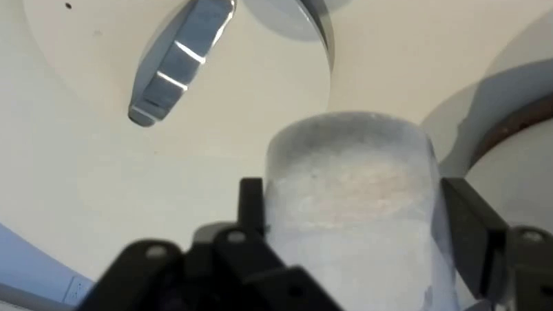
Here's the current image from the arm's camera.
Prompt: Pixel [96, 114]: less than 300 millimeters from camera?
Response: no

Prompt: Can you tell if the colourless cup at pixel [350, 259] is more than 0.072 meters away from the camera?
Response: yes

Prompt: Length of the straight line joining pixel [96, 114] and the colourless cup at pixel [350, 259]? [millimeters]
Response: ~326 millimeters

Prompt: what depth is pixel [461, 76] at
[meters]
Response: Roughly 0.301 meters from the viewpoint.

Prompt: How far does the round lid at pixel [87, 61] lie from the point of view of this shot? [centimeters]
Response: The camera is 34.2 centimeters from the round lid at pixel [87, 61].

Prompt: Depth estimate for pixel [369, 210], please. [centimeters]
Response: Approximately 15.5 centimeters.

